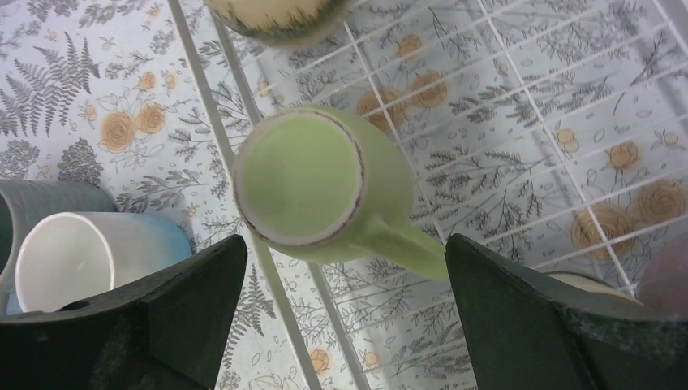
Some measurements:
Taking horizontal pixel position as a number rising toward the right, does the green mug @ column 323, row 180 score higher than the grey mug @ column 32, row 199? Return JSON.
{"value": "yes"}
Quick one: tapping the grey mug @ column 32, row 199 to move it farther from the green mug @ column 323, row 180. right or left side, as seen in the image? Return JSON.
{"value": "right"}
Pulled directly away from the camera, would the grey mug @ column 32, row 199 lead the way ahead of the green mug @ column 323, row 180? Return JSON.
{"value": "yes"}
